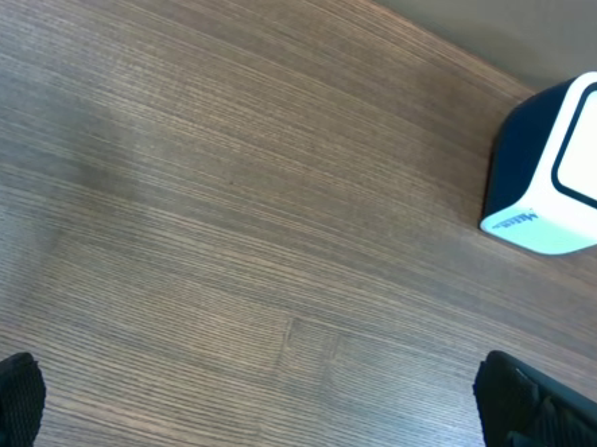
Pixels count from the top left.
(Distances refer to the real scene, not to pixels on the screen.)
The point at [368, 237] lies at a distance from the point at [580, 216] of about 6.2 in.
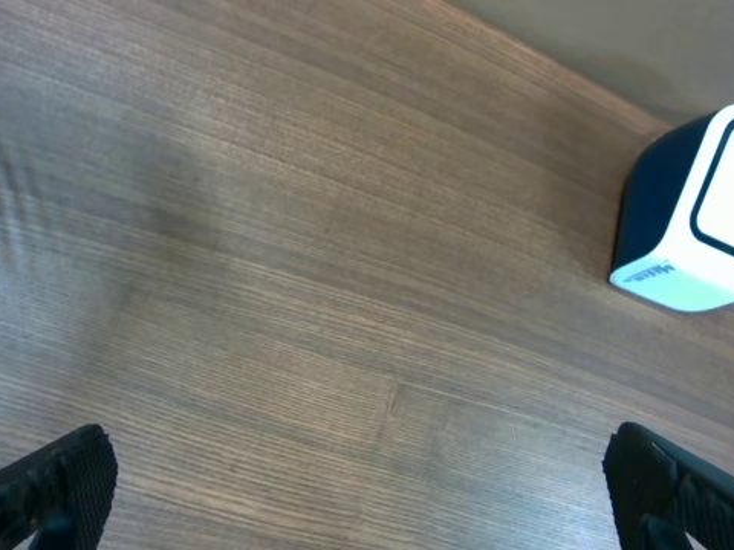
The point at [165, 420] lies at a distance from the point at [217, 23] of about 9.8 in.
